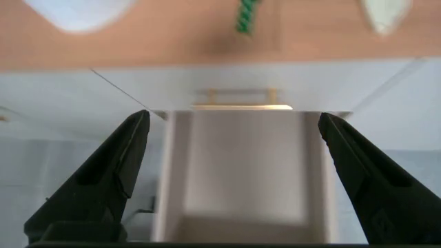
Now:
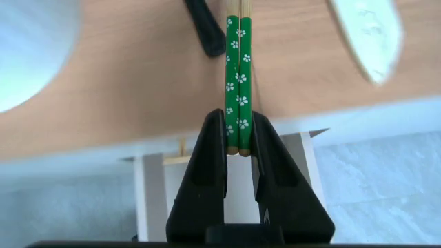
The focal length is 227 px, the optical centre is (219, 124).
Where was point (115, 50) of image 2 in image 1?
out of view
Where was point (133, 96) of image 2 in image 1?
[181, 31]
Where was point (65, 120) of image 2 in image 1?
[127, 44]
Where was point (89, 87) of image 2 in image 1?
[149, 21]
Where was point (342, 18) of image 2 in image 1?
out of view
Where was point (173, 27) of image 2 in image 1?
out of view
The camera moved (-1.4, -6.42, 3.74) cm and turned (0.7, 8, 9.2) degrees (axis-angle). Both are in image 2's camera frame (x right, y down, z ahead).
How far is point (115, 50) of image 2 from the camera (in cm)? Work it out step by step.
Same point in image 1: out of view, so can't triangulate
Depth ≈ 22.0 cm
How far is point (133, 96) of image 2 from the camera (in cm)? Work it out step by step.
Same point in image 1: (181, 31)
Lens distortion: small
With the camera's turn undone = (181, 31) rotated by (-0.7, -8, -9.2) degrees = (133, 41)
Parallax in y = 41 − 96 = -55 px
Pixels from centre = 41 − 124 = -83 px
Depth = (focal length × move down − pixels from centre × move ahead) / parallax = (227 × (-6.42) − (-83) × 3.74) / (-55) = (-1457.34 − (-310.42)) / (-55) = -1146.92 / (-55) = 20.9 cm
